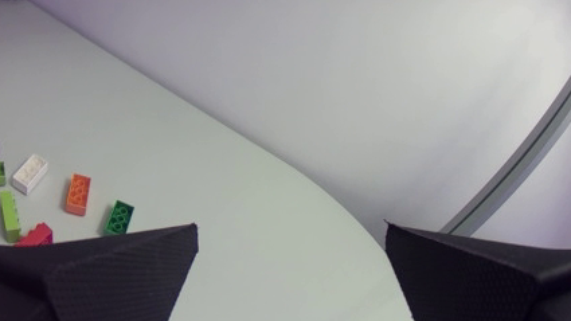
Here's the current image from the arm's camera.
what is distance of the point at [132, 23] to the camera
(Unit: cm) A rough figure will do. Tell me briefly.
The point at [132, 23] has a depth from the camera of 73 centimeters.
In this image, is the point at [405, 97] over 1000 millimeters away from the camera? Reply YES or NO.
NO
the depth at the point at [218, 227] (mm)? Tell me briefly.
In this image, the depth of the point at [218, 227] is roughly 528 millimeters.
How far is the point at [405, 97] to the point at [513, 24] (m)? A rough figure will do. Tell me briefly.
Between the point at [405, 97] and the point at [513, 24], the distance is 0.41 meters.
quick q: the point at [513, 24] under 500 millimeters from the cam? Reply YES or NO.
NO
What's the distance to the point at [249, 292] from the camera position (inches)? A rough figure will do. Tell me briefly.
The camera sees the point at [249, 292] at a depth of 18 inches.
